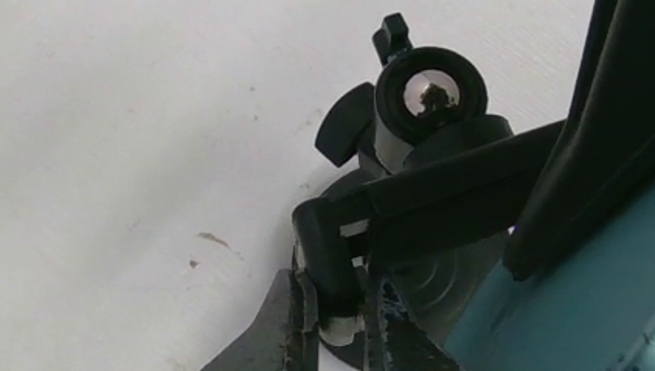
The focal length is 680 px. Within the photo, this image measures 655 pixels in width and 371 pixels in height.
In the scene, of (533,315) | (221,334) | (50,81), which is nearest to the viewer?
(533,315)

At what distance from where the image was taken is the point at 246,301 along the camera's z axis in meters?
0.35

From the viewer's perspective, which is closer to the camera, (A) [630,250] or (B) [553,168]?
(A) [630,250]

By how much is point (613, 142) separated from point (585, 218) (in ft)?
0.05

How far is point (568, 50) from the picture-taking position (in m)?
0.40

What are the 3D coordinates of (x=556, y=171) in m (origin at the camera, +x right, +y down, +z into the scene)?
(0.033, -0.002, 0.097)

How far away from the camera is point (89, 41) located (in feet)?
1.23

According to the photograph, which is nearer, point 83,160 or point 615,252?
point 615,252

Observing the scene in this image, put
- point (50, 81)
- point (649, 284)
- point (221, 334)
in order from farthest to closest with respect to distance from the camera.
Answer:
point (50, 81) → point (221, 334) → point (649, 284)

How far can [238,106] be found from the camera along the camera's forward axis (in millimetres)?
373

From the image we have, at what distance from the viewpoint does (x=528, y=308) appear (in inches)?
4.20

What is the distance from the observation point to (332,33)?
389 millimetres

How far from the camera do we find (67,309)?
0.34 m

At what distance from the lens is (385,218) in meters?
0.14

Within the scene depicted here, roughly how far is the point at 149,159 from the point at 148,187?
0.60 inches

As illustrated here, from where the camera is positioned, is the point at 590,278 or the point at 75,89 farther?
the point at 75,89

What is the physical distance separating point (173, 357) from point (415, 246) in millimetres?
229

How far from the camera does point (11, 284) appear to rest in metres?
0.34

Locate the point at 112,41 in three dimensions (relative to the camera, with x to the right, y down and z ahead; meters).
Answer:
(-0.118, -0.079, 0.377)

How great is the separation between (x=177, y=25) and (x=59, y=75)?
69 millimetres

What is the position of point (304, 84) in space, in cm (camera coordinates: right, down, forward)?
(-1.2, -5.6, 37.9)

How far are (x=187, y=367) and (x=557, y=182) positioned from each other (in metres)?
0.28

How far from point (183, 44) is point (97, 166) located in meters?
0.08
